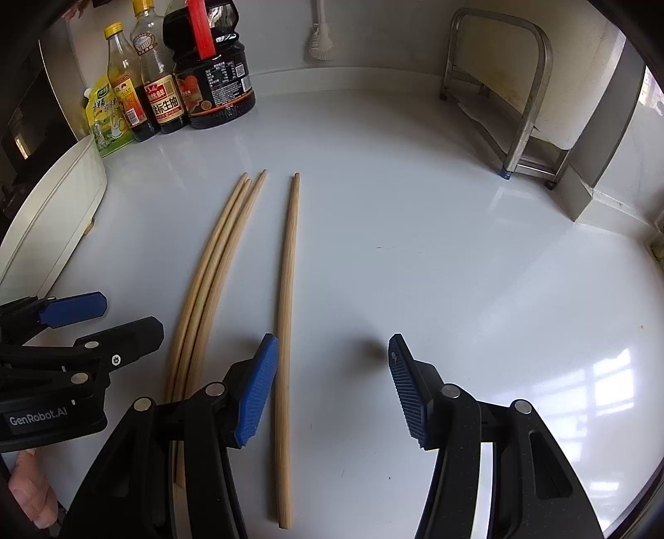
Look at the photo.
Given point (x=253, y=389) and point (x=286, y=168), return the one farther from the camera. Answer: point (x=286, y=168)
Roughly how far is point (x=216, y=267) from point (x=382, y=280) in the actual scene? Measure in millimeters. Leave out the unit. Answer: 105
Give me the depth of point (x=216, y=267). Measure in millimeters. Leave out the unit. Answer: 153
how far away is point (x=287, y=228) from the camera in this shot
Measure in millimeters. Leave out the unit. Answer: 167
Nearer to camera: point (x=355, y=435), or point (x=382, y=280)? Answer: point (x=355, y=435)
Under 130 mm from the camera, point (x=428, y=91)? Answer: No
